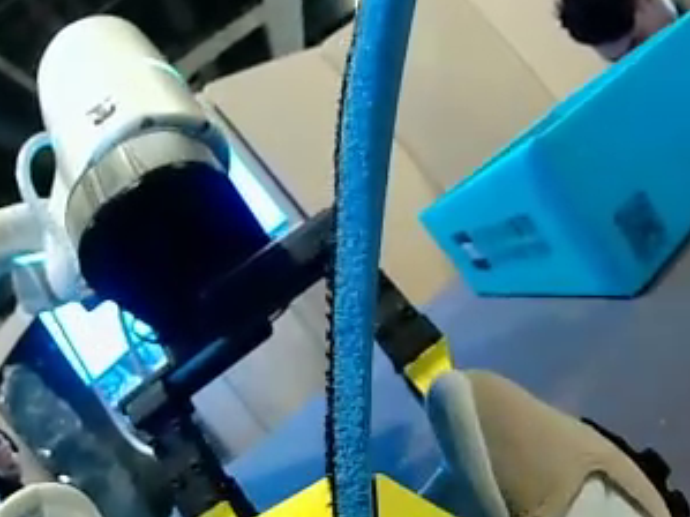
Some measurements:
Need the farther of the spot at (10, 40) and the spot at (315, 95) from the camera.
The spot at (10, 40), I'd say.

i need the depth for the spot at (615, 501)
Roughly 82 millimeters from the viewpoint.

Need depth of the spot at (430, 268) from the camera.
I'd say 2111 millimeters.

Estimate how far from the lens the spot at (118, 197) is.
It's roughly 149 millimeters from the lens.

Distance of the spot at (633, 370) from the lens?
249 millimeters.

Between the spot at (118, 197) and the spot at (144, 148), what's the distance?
Somewhere around 21 millimeters.

